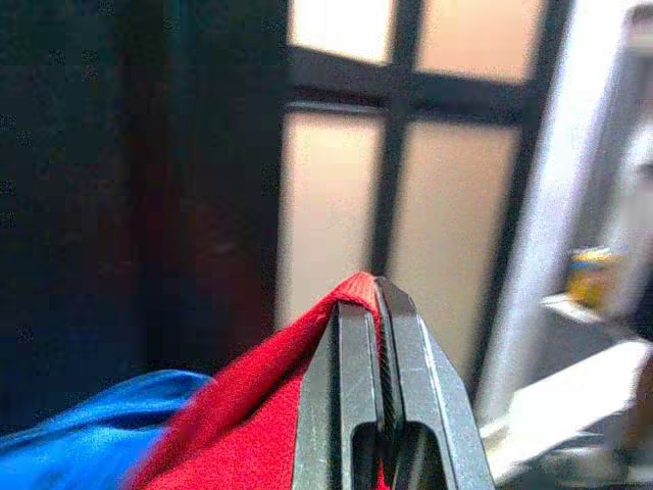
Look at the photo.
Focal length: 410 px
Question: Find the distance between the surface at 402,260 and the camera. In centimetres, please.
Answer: About 83.8cm

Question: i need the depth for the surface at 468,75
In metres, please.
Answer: About 0.797m

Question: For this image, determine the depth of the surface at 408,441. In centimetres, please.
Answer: About 6.6cm

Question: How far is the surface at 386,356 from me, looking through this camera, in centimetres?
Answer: About 7.9cm

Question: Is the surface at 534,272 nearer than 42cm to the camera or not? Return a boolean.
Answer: False

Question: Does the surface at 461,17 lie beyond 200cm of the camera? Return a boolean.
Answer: False

